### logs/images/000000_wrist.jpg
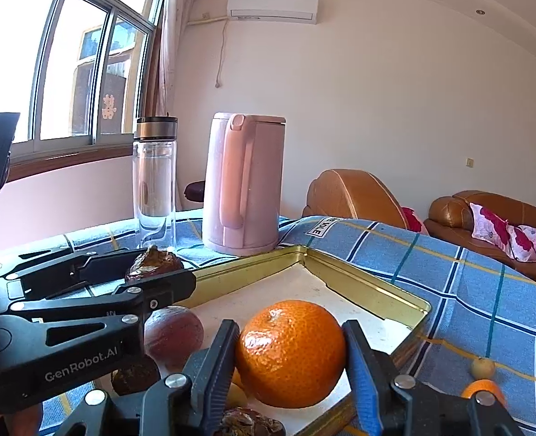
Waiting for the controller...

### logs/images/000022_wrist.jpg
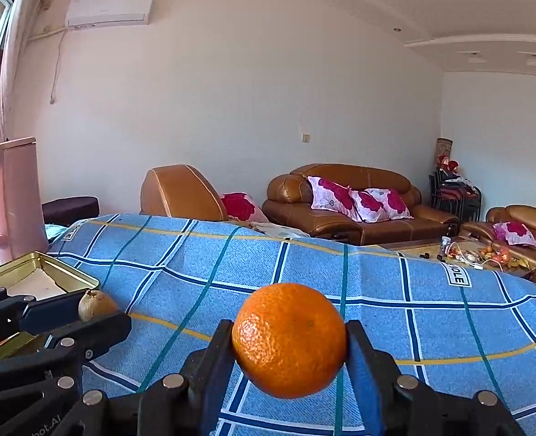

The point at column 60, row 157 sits 194 centimeters from the camera.
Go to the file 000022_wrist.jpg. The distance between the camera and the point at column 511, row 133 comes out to 269 centimeters.
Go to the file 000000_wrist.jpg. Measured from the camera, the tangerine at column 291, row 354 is 9 centimeters away.
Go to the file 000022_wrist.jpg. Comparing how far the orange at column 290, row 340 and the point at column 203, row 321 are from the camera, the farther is the point at column 203, row 321.
